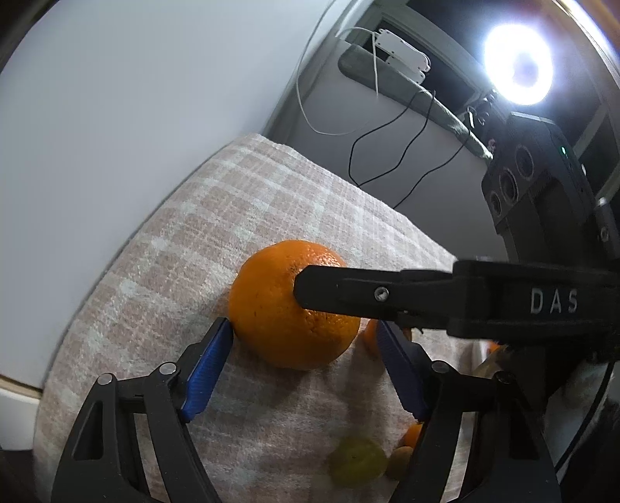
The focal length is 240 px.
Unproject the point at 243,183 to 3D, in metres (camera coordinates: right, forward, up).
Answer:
(-0.057, 0.206, 0.067)

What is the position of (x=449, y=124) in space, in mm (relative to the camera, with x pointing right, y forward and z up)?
(331, 410, 307)

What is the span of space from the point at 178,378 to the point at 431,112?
1.946ft

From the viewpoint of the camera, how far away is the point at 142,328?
102 mm

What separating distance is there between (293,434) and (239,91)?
11.45 inches

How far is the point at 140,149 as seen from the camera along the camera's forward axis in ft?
0.35

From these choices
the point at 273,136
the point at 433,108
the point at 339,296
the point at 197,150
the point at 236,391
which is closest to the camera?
the point at 339,296

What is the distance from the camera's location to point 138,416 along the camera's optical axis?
7.4 centimetres

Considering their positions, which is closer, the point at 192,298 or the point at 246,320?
the point at 246,320

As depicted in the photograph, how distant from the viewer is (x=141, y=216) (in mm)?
145

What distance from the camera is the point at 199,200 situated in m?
0.17

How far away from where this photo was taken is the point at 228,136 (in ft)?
0.81

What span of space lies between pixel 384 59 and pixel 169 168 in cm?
53.5

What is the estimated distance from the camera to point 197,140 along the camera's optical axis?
17.9cm

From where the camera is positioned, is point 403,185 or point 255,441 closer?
point 255,441

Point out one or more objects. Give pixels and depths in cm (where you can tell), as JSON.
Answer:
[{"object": "small tangerine", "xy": [370, 337]}, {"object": "large orange", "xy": [271, 310], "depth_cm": 10.0}, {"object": "plaid cloth", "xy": [271, 201], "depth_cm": 21.0}, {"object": "green fruit", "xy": [357, 461]}]

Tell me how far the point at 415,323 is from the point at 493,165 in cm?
12.6

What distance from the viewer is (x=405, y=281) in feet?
0.24
